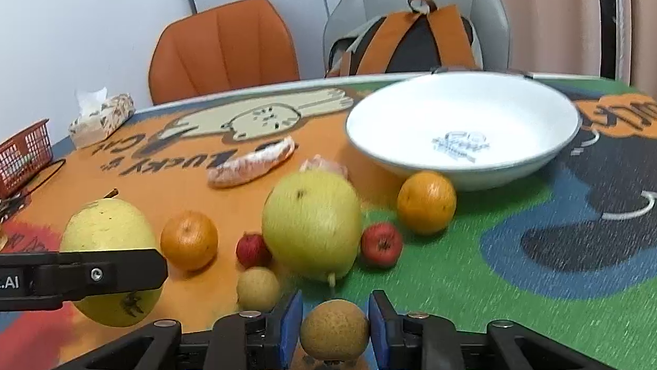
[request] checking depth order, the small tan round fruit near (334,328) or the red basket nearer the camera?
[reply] The small tan round fruit
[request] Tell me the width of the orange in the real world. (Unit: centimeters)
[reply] ~3.8 cm
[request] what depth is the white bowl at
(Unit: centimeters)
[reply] ~24.0 cm
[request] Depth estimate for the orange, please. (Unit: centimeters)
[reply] ~23.6 cm
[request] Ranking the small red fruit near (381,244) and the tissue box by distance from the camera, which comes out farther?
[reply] The tissue box
